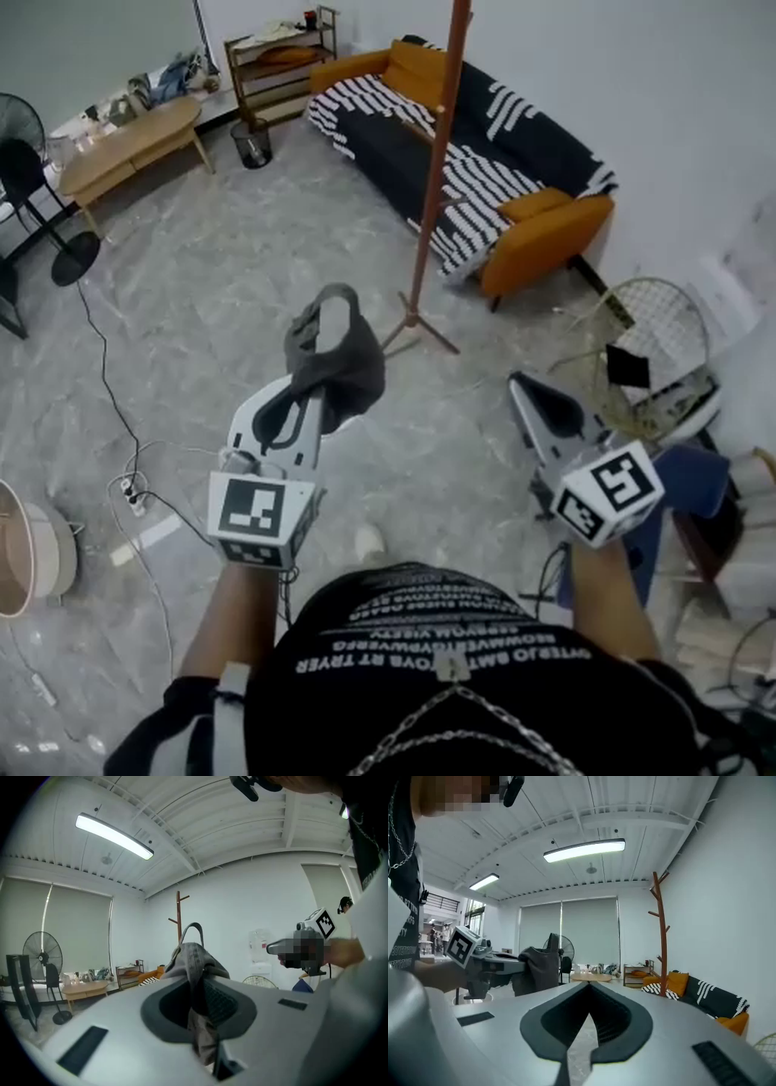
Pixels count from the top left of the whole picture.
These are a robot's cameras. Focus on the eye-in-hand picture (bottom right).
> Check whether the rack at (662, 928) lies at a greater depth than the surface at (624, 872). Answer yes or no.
No
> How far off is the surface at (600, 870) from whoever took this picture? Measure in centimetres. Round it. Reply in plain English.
The range from the camera to the surface at (600, 870) is 230 cm.
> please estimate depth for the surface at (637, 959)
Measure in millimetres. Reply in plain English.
Measured from the camera, the surface at (637, 959) is 2476 mm away.
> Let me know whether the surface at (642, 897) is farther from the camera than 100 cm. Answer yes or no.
Yes
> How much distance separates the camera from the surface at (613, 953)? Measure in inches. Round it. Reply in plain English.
The surface at (613, 953) has a depth from the camera of 111 in.
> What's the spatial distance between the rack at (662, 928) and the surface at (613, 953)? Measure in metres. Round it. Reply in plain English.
distance from the rack at (662, 928) to the surface at (613, 953) is roughly 2.38 m
